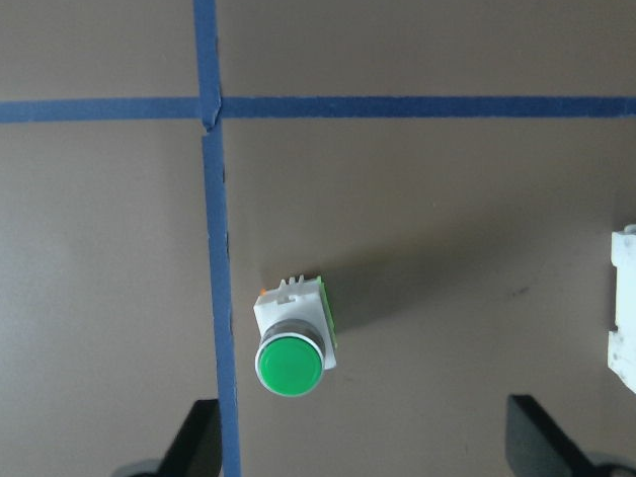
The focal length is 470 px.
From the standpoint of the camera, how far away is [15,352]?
0.25 metres

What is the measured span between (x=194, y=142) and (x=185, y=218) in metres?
0.04

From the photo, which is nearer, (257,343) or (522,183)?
(522,183)

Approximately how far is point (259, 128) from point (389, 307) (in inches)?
4.27

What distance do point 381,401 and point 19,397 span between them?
0.634 ft

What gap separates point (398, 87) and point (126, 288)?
16.5cm

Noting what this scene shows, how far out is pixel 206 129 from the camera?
220mm

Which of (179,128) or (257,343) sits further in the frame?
(257,343)

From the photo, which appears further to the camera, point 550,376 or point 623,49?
point 550,376

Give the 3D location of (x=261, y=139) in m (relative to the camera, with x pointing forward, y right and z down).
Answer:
(0.220, -0.026, -0.047)

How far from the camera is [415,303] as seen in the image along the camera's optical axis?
0.23 meters

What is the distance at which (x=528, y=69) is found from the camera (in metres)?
0.21

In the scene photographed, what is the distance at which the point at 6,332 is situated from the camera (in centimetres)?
24.5

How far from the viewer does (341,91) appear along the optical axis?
0.705 feet

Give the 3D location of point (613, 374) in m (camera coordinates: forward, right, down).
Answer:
(0.240, 0.153, 0.070)

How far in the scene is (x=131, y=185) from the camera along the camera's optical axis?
0.23 m

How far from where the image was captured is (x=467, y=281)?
23.2cm

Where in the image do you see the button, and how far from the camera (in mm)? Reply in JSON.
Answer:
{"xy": [292, 344], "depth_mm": 178}
